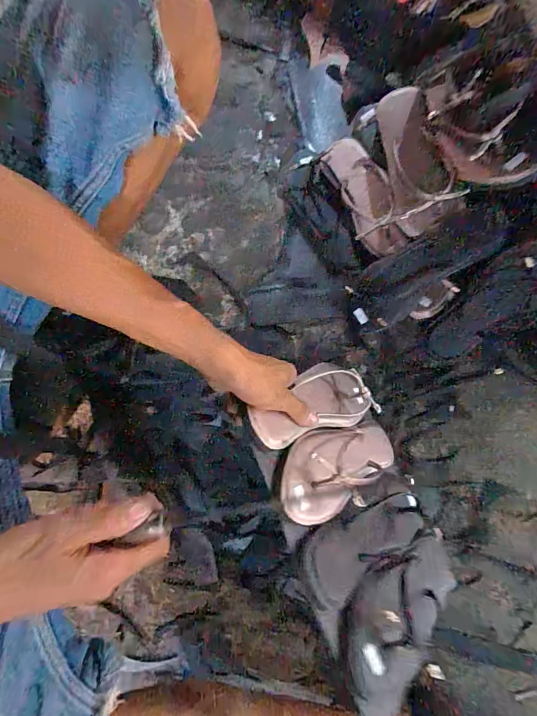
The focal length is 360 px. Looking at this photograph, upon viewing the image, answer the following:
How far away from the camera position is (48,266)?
30.1cm

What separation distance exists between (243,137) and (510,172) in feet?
1.50

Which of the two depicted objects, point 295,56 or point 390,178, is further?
point 295,56

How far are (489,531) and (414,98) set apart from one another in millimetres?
642

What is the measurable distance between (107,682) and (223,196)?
0.68 m

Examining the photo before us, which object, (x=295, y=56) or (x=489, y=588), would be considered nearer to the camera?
(x=489, y=588)

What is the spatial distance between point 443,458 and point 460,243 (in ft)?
1.05

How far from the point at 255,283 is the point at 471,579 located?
21.85 inches

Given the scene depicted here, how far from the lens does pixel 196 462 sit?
0.56 metres

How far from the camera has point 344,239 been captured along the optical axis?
1.896ft

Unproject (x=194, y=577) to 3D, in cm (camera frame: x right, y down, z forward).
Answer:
(-10.7, 31.6, 51.4)

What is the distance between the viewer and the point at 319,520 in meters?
0.39

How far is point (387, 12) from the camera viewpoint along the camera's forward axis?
0.73 metres

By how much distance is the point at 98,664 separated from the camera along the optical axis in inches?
13.85

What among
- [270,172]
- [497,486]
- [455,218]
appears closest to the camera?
[455,218]

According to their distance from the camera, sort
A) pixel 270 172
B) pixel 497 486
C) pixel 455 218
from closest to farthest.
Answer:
pixel 455 218, pixel 497 486, pixel 270 172

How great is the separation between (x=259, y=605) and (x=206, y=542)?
11.3 centimetres

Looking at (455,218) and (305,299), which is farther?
(305,299)

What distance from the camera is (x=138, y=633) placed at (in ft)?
1.61

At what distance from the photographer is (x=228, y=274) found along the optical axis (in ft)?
2.01

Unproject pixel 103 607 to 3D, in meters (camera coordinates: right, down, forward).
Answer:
(-0.231, 0.348, 0.499)

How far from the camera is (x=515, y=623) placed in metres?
0.50

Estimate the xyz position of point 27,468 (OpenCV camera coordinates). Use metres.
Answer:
(-0.353, 0.163, 0.526)
